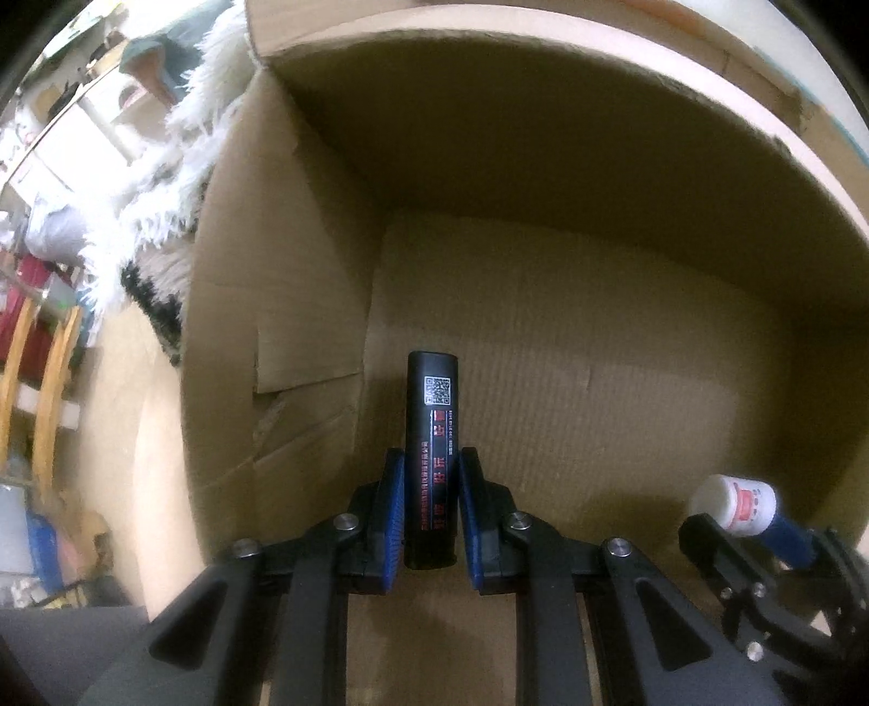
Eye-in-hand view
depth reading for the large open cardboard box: 0.094m
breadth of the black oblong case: 0.019m
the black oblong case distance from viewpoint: 0.114m
